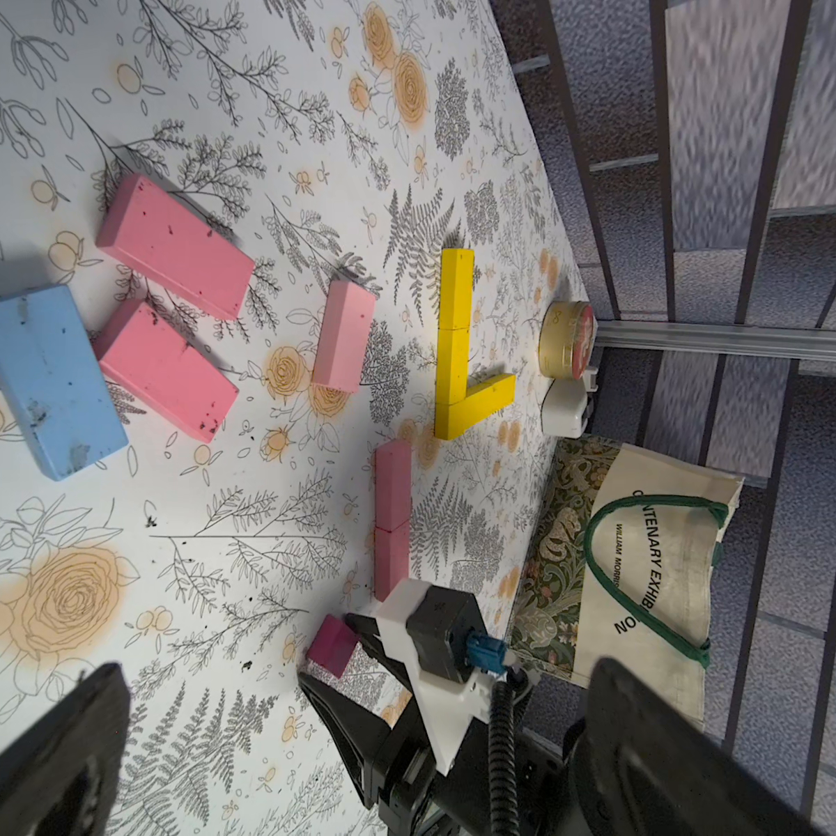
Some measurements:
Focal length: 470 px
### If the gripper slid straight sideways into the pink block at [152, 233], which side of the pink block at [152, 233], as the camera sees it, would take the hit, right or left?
Right.

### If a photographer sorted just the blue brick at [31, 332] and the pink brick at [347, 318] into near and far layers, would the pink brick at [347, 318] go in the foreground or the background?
The background.

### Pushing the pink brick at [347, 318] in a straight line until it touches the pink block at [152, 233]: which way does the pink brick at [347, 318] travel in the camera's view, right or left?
Left.

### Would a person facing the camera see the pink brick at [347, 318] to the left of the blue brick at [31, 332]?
Yes.

